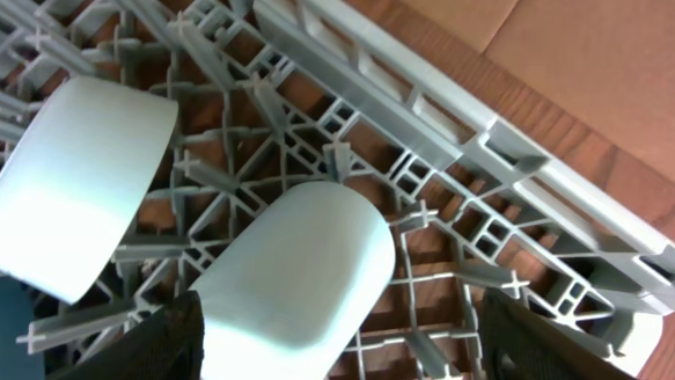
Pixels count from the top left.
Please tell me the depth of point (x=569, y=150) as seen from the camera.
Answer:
0.274 m from the camera.
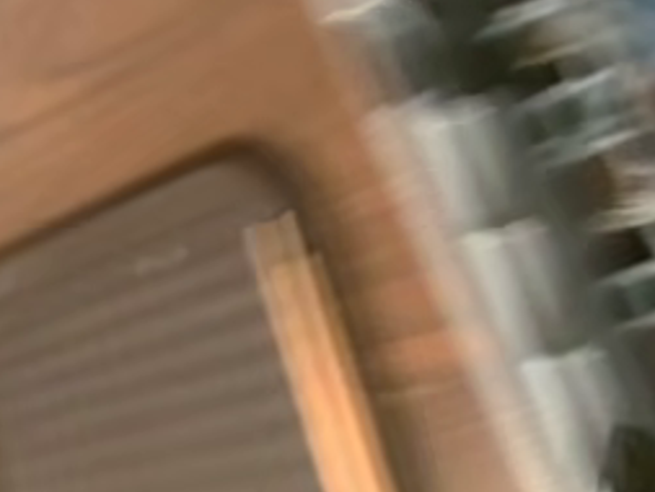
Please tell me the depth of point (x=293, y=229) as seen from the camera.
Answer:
0.375 m from the camera.
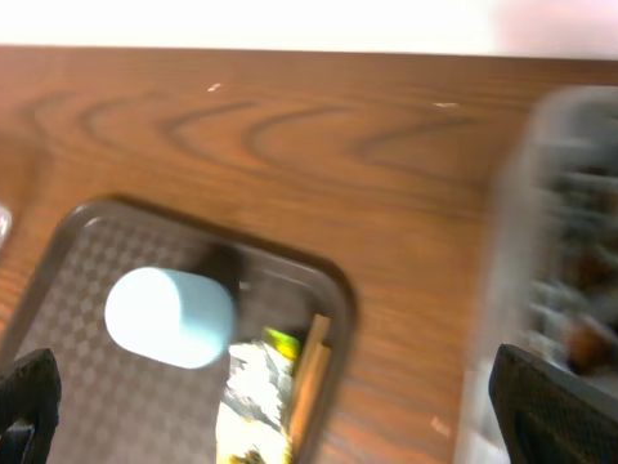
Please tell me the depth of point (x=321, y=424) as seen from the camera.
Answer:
0.309 m from the camera.
